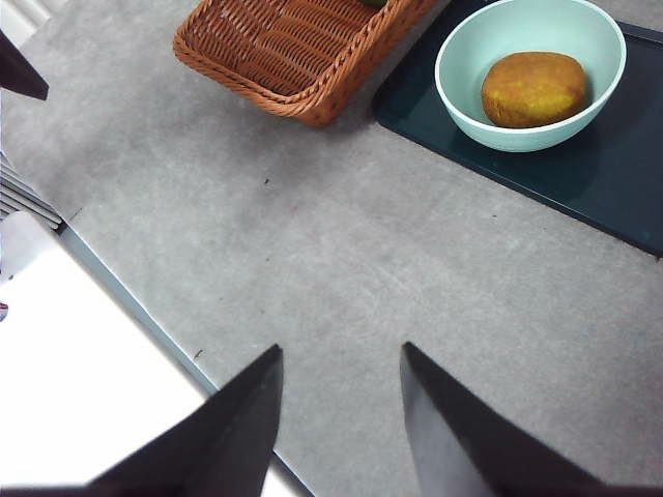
### From the jaws, how far left or right is the bowl located at [457, 92]? No need to be exact. Use a full sentence.
Taken left-right from the claw, the bowl located at [457, 92] is located 9 cm right.

### From the jaws, how far left or right is the round orange-brown fruit located at [534, 88]? No need to be exact. Use a full sentence.
Taken left-right from the claw, the round orange-brown fruit located at [534, 88] is located 13 cm right.

### please estimate depth for the round orange-brown fruit located at [534, 88]
No need to be exact. Use a full sentence.
The distance from the camera to the round orange-brown fruit located at [534, 88] is 32 cm.

